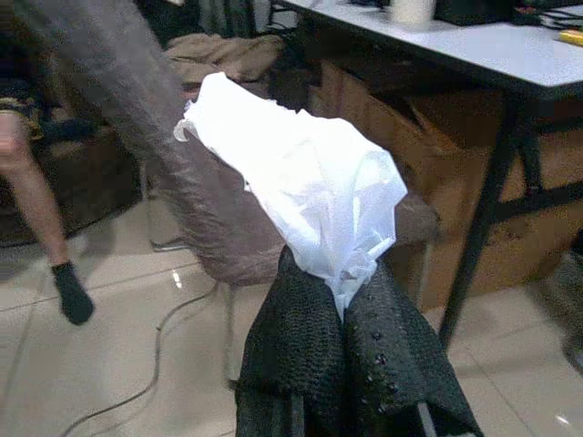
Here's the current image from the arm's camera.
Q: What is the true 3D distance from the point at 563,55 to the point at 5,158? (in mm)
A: About 1191mm apart.
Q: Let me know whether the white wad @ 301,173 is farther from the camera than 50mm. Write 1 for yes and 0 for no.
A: 1
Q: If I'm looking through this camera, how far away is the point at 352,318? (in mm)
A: 63mm.
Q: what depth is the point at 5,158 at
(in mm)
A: About 932mm.
